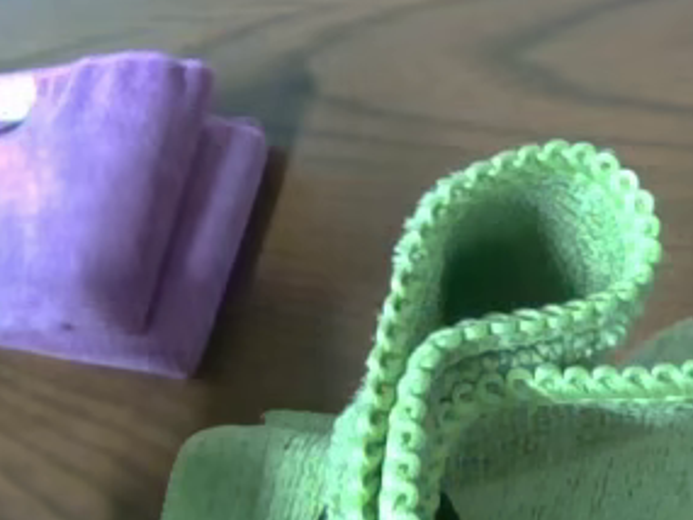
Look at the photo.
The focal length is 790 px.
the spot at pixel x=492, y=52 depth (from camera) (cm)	32.9
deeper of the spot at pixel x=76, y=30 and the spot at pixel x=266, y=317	spot at pixel x=76, y=30
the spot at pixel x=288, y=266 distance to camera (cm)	32.3
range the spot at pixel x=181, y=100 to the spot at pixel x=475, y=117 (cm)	11.9
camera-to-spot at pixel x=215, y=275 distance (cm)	31.9
